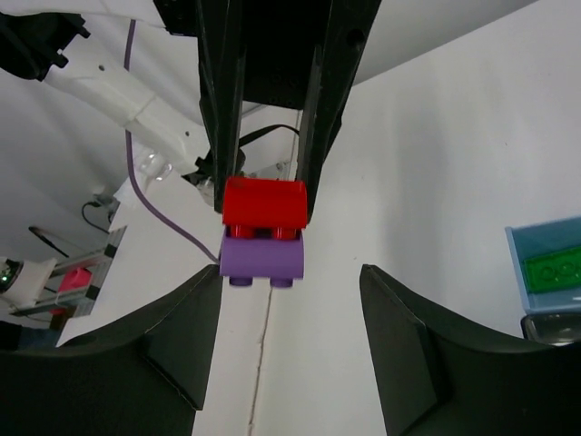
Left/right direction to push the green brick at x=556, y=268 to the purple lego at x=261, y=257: left.
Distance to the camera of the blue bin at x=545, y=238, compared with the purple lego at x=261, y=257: farther.
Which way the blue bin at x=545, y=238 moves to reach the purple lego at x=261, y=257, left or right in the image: left.
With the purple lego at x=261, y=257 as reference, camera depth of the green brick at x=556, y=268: farther.
